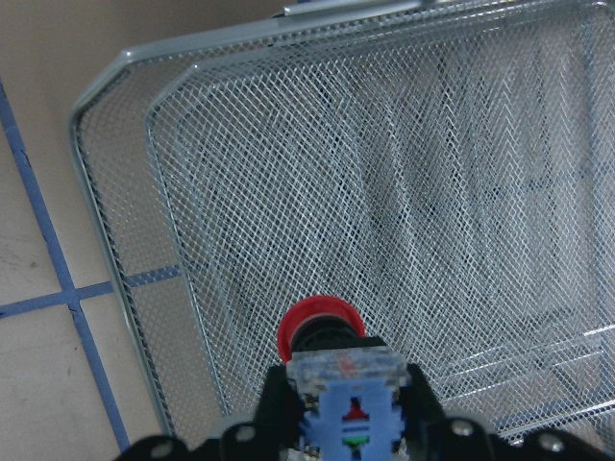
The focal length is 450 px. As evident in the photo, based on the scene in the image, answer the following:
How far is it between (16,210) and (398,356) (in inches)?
12.90

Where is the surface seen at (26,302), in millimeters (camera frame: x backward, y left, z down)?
(-360, 229, 58)

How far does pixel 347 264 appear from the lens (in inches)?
13.66

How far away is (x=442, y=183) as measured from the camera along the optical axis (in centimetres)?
35.0

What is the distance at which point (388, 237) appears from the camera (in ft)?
1.143

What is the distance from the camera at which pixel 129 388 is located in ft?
1.279

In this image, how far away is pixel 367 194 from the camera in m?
0.340

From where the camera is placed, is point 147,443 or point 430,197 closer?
point 147,443

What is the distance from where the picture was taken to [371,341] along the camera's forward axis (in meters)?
0.168

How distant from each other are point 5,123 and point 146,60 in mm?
233

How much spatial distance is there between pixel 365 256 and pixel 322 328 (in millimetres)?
154

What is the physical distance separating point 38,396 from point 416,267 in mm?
336

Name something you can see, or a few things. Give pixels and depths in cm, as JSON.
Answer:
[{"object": "shelf", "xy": [452, 173], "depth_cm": 35.0}, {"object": "button", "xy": [320, 331], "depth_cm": 19.7}]

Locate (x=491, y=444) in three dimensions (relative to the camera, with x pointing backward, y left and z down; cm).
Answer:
(-10.6, -4.3, 5.1)

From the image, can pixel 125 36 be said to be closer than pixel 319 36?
No

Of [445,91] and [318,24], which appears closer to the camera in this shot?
[318,24]

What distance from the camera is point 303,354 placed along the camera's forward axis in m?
0.150

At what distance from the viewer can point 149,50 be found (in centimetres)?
16.5
